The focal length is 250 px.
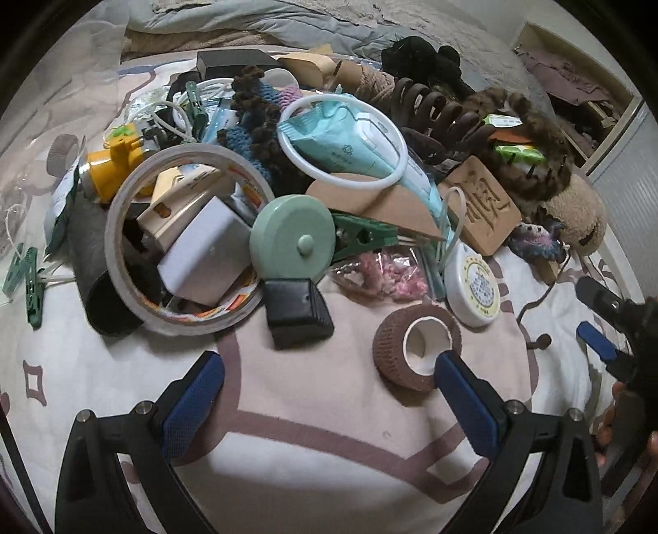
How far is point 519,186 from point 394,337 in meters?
0.190

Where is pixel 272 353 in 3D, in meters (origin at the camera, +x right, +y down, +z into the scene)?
(-0.026, 0.035, 0.117)

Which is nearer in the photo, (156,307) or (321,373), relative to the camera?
(156,307)

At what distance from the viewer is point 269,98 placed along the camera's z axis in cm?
12.2

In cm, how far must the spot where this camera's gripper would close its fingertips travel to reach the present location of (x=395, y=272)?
5.8

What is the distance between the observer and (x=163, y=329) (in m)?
0.091

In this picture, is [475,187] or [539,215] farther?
[539,215]

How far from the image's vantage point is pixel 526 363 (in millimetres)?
138

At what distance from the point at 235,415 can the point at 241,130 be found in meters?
0.154

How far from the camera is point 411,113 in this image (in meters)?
0.155

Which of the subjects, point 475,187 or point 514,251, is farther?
point 514,251

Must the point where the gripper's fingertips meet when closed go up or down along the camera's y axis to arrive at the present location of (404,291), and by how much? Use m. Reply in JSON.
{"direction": "up", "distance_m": 0.029}

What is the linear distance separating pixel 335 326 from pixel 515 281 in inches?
6.81

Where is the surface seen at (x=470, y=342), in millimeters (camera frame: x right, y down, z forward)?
(92, 40, 140)

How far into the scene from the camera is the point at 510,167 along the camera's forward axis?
165 millimetres

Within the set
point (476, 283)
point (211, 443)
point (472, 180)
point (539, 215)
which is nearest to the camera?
point (211, 443)

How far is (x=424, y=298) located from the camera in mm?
151

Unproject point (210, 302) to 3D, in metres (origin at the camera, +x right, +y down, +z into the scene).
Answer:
(-0.059, 0.011, 0.118)

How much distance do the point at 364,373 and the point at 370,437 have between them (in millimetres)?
33

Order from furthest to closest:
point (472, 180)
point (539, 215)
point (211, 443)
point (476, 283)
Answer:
1. point (539, 215)
2. point (472, 180)
3. point (476, 283)
4. point (211, 443)

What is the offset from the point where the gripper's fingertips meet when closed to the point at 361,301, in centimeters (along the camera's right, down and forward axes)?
(2.0, -2.4, 0.9)

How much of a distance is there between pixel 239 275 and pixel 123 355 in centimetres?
8.0

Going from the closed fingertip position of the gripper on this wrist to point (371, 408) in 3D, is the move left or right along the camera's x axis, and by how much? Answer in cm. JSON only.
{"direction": "right", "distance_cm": 2.2}

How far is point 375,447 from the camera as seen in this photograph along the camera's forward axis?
0.098 m

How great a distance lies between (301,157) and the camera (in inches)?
5.03

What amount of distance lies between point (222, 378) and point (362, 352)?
0.231 feet

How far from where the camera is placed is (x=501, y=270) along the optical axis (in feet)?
0.585
